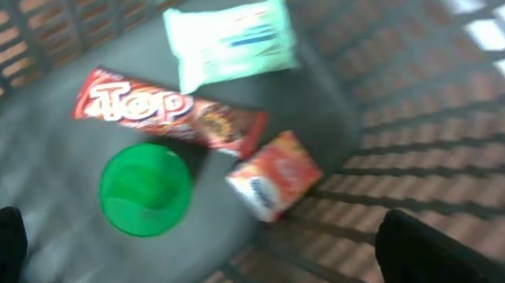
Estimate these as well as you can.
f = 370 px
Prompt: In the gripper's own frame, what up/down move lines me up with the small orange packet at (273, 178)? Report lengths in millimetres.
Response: Shift 141 millimetres down.

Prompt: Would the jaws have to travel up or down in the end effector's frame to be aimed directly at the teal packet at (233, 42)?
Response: In the gripper's frame, the vertical direction toward the teal packet at (233, 42) is down.

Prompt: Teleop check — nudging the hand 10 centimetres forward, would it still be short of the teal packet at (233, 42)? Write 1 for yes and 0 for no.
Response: 1

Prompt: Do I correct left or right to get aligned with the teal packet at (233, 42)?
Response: Pretty sure it's right.

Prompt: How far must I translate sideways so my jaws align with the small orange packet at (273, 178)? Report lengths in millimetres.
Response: From here, 68 millimetres to the right.

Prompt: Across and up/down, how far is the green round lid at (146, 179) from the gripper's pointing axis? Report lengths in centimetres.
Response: Shift 3.7 centimetres to the left and 9.6 centimetres down.

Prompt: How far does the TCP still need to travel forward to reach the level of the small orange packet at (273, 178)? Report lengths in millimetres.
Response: That'd be 202 millimetres.

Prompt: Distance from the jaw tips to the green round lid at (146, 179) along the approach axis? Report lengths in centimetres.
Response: Around 14.3 centimetres forward.

